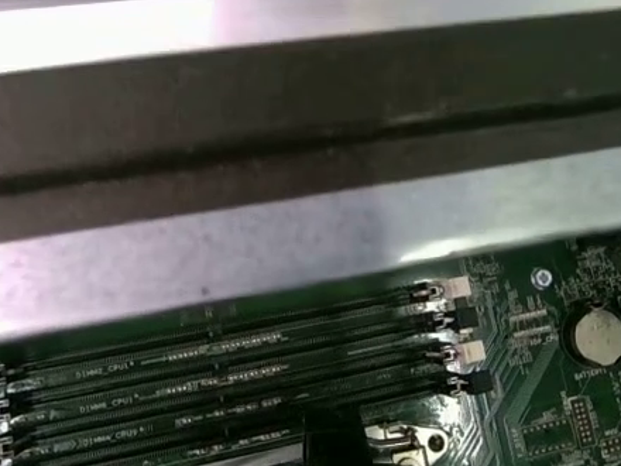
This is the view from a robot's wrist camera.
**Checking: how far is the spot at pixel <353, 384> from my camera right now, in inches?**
7.3 inches

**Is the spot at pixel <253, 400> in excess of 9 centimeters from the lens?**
yes

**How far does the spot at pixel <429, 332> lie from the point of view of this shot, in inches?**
7.4 inches

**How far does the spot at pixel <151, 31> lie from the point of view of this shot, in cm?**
21.8 centimeters

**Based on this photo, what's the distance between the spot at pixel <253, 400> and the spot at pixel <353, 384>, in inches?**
1.3 inches

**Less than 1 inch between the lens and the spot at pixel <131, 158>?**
no

